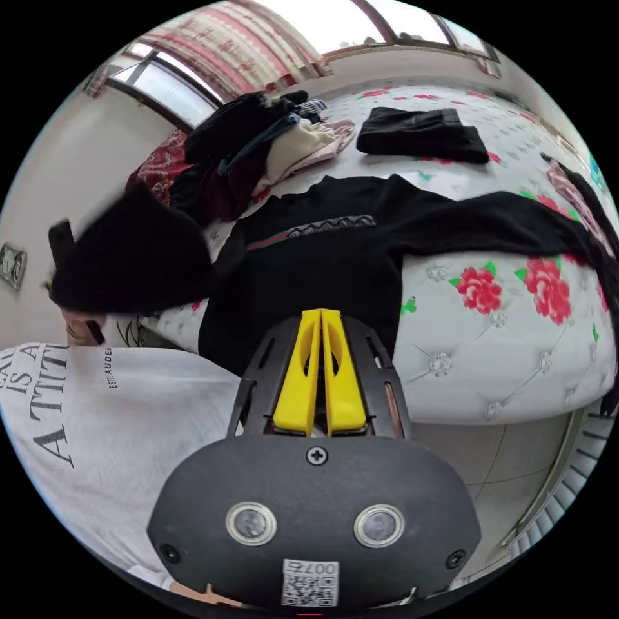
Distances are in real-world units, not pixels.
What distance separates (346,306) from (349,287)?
0.039 meters

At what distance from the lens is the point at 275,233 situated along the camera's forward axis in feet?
1.676

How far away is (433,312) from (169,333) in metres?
1.054

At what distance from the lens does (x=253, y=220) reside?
1.928ft

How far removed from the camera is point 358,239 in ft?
1.197

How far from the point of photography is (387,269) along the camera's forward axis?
0.312 meters

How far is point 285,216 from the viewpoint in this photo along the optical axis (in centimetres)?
51.3

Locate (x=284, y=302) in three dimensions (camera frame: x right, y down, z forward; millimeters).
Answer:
(-62, -31, 417)

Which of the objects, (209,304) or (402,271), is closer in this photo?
(402,271)

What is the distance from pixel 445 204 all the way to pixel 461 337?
0.275 m

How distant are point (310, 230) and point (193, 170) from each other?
0.848 m

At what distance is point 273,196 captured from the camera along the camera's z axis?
564 millimetres

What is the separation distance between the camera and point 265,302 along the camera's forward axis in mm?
447

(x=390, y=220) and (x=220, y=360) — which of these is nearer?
(x=390, y=220)

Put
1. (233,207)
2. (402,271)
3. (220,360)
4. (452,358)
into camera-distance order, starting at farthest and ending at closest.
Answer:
(233,207) > (220,360) > (402,271) > (452,358)

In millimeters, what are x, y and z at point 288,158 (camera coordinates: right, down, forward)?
(-87, -604, 540)

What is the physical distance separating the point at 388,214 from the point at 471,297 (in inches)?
9.73

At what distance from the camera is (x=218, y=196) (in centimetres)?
67.8

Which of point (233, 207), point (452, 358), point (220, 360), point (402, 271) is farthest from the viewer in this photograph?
point (233, 207)

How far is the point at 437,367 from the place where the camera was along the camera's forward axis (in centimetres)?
24.6

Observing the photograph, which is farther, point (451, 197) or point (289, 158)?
point (289, 158)

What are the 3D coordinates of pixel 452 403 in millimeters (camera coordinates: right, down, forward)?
(233, 144, 223)

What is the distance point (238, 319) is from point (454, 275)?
523 millimetres
